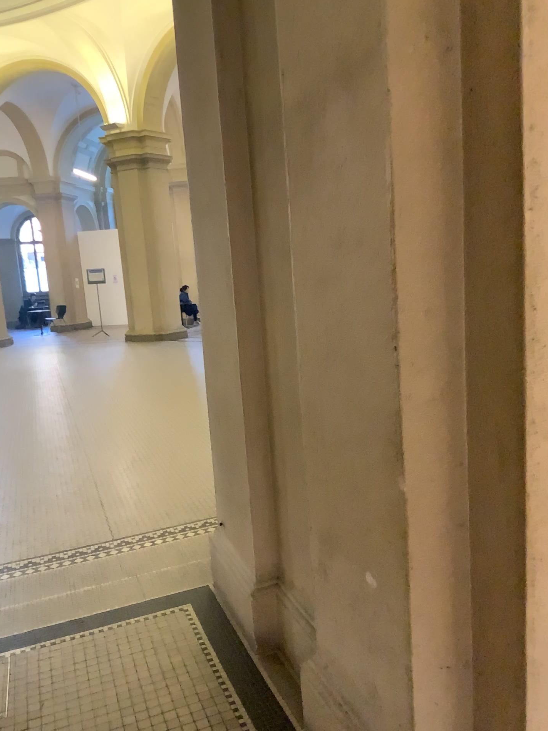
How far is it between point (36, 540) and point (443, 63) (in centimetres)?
335

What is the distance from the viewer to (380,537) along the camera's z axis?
1486 millimetres

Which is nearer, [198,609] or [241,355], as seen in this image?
[241,355]

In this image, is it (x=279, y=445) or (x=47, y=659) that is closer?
(x=279, y=445)

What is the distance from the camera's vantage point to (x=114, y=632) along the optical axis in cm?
262

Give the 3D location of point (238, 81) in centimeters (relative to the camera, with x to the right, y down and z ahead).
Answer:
(-13, -103, 221)

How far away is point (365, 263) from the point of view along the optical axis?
4.53 ft

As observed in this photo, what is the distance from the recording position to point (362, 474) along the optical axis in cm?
151

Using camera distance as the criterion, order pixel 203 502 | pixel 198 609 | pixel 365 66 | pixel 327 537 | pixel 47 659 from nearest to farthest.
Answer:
1. pixel 365 66
2. pixel 327 537
3. pixel 47 659
4. pixel 198 609
5. pixel 203 502

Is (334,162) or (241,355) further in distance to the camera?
(241,355)

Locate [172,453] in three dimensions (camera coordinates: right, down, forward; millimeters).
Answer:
(-827, 718, 4997)

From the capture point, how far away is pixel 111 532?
144 inches

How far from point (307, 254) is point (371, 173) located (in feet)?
1.24

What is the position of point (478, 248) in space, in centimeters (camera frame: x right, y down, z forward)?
(42, -24, 127)

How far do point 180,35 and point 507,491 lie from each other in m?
2.09

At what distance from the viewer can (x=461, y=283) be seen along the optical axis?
1.35m

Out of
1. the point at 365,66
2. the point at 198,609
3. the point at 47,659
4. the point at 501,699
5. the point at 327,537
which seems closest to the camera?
the point at 365,66

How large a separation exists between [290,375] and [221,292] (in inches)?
20.8

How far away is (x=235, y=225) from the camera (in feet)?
7.45

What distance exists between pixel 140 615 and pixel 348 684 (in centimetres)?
132

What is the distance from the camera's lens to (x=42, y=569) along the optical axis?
3.20 meters

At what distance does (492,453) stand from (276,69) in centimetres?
123

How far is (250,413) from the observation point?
92.7 inches
